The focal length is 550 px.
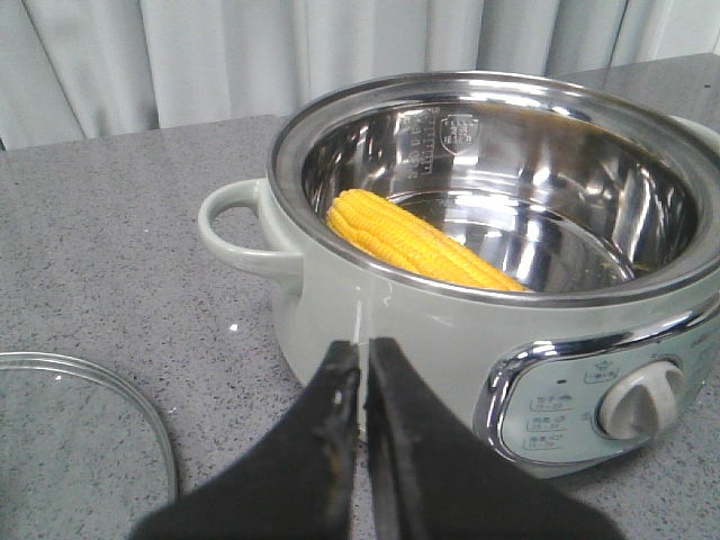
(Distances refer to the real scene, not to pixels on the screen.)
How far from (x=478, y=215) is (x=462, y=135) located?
60 mm

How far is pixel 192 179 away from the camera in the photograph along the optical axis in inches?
21.42

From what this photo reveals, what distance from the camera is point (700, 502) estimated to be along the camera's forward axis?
11.37 inches

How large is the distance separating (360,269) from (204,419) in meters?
0.162

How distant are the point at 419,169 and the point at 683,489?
9.94 inches

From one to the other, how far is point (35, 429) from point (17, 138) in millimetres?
384

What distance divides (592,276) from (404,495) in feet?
1.076

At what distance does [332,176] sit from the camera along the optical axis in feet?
1.174

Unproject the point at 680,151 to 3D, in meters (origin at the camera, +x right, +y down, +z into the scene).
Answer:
(0.179, -0.054, 0.315)

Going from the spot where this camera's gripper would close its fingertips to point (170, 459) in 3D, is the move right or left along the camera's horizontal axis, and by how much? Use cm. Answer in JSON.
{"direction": "left", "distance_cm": 10.3}

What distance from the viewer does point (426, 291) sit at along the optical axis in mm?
219

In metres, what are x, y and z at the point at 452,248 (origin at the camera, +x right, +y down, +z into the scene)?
(0.050, 0.000, 0.303)

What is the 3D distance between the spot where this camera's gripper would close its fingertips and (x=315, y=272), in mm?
135

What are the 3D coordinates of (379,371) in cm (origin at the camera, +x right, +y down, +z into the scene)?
(0.3, 2.2, 9.6)

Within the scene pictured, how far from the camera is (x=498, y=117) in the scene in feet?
1.276

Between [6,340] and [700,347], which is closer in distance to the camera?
[700,347]

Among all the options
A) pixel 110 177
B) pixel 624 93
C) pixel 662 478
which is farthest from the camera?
pixel 624 93

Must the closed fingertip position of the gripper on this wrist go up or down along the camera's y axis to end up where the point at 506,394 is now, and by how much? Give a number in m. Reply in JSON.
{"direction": "down", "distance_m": 0.027}

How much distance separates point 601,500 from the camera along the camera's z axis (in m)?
0.290

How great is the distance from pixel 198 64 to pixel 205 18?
5.0 cm

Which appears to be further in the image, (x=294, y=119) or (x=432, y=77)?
(x=432, y=77)

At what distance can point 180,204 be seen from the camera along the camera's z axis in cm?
50.8

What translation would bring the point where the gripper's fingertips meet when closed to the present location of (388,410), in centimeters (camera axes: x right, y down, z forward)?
(0.5, -0.9, -3.3)

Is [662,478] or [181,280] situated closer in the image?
[662,478]

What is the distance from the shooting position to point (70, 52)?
569 millimetres

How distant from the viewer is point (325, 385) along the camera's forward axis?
91mm

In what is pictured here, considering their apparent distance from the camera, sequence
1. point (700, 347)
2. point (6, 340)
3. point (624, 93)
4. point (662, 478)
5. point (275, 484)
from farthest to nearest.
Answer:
point (624, 93), point (6, 340), point (662, 478), point (700, 347), point (275, 484)
